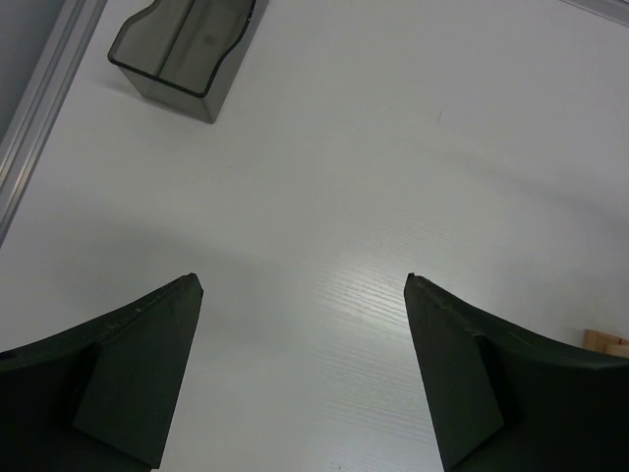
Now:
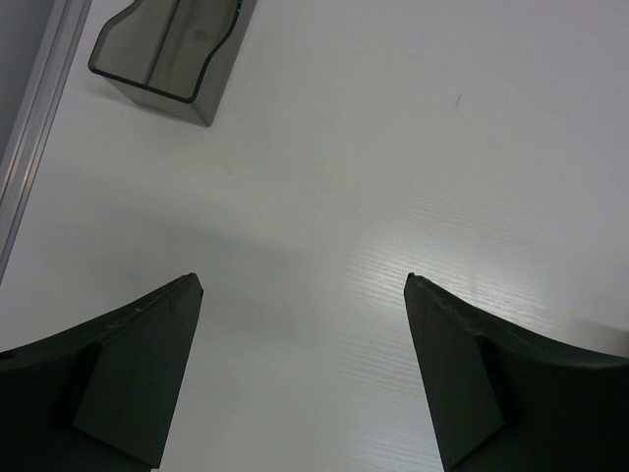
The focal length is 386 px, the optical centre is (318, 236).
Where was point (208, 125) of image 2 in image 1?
[212, 122]
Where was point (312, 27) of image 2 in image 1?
[313, 40]
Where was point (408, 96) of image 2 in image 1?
[397, 108]
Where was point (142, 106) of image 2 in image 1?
[150, 100]
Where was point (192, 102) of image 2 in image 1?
[203, 98]
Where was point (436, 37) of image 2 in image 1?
[424, 58]
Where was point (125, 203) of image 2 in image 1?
[127, 190]
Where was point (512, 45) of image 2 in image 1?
[490, 70]
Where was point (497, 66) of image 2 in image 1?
[477, 87]
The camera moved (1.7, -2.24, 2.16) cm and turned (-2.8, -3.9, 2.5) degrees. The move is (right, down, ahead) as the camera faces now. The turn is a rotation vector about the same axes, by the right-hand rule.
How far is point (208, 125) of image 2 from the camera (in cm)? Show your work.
Match in image 1: (212, 122)
Lens distortion: small
With the camera's turn undone = (212, 122) rotated by (2.8, 3.9, -2.5) degrees = (233, 107)
Disparity in x = 233 - 208 = 25 px
Pixels from centre = 233 - 318 = -85 px
Depth = (focal length * move right - pixels from centre * move ahead) / disparity = (386 * 1.7 - (-85) * 2.16) / 25 = (656.2 - (-183.6)) / 25 = 839.8 / 25 = 33.6 cm
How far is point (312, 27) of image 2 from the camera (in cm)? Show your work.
Match in image 1: (313, 40)
Lens distortion: small
With the camera's turn undone = (313, 40) rotated by (2.8, 3.9, -2.5) degrees = (330, 15)
Disparity in x = 330 - 312 = 18 px
Pixels from centre = 330 - 318 = 12 px
Depth = (focal length * move right - pixels from centre * move ahead) / disparity = (386 * 1.7 - 12 * 2.16) / 18 = (656.2 - 25.92) / 18 = 630.28 / 18 = 35.0 cm
